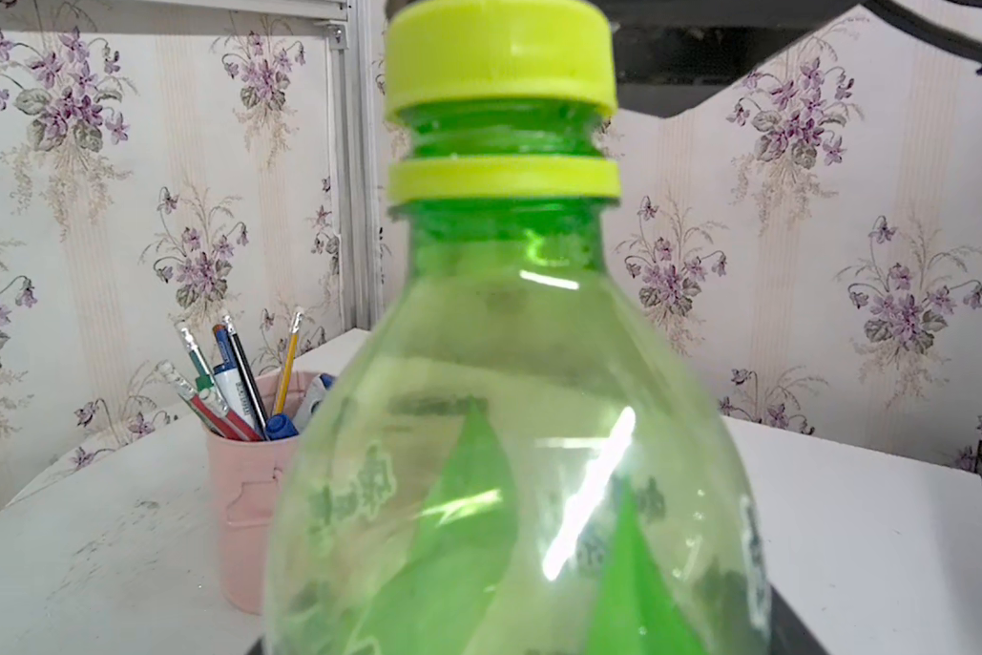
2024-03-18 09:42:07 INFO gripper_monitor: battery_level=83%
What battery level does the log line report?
83%
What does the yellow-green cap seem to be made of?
Plastic
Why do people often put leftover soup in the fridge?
Keeping it cold slows the growth of bacteria so it stays safe to eat for longer.
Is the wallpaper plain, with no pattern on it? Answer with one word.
No
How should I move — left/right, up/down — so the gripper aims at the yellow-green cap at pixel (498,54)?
0.2 in left and 2.9 in up.
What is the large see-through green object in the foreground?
It is a bottle with a yellow-green cap.
